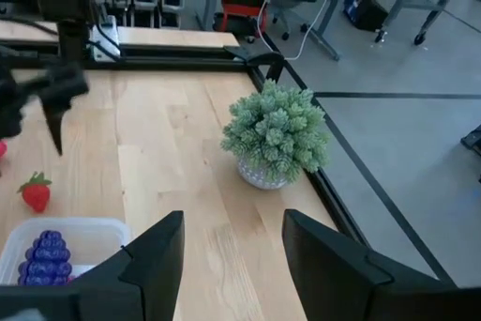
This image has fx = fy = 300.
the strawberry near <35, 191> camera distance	0.37 meters
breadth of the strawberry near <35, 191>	0.04 meters
